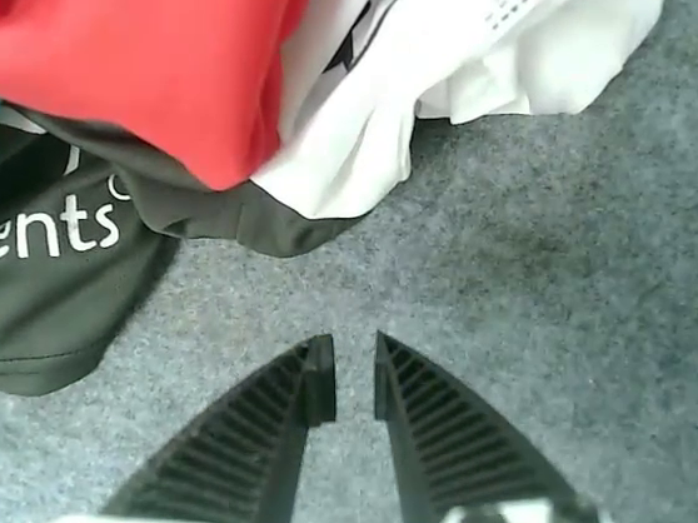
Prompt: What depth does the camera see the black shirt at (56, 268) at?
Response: The camera is 181mm from the black shirt at (56, 268).

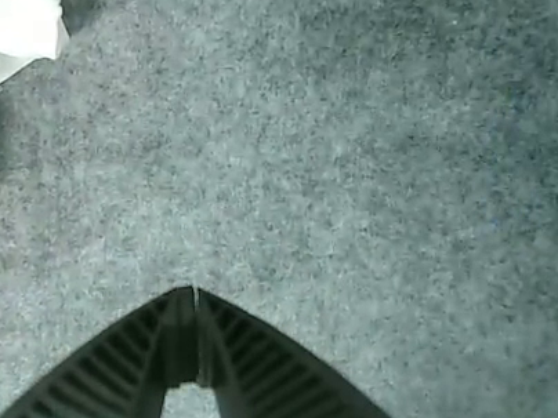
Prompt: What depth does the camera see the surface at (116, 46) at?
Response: The camera is 215mm from the surface at (116, 46).

